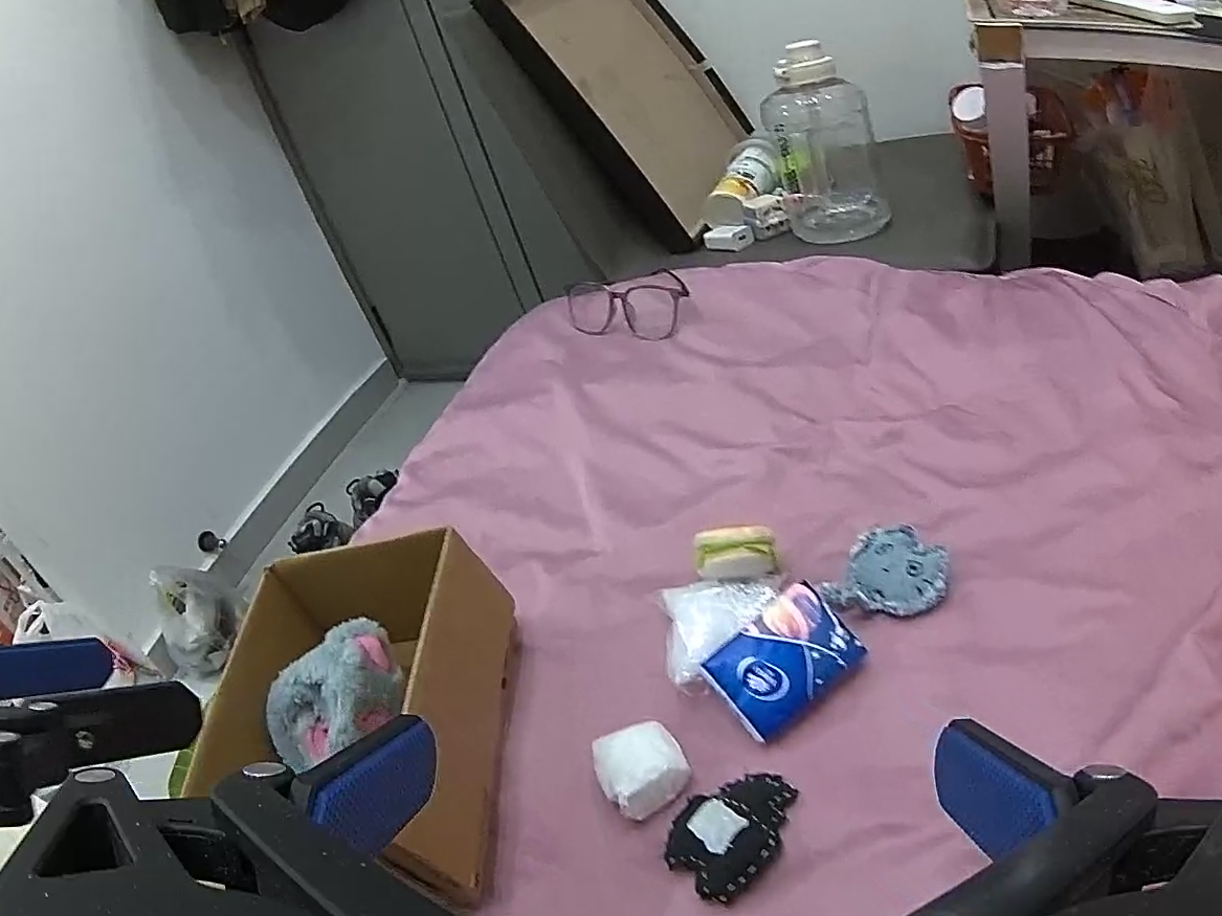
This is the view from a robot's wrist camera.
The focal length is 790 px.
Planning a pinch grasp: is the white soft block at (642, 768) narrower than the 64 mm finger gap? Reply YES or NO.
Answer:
YES
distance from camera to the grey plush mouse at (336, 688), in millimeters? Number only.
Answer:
419
